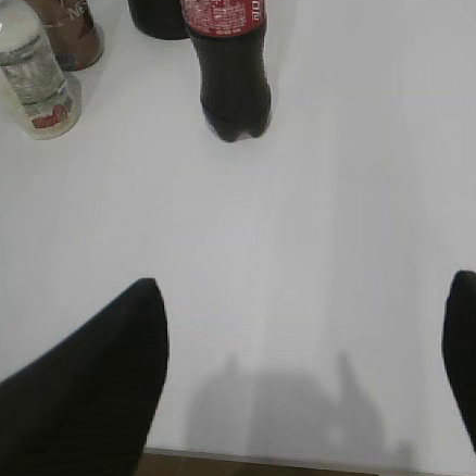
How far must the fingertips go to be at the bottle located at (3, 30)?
35.8 cm
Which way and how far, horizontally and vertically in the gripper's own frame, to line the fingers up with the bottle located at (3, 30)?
left by 20.4 cm, then up by 3.1 cm
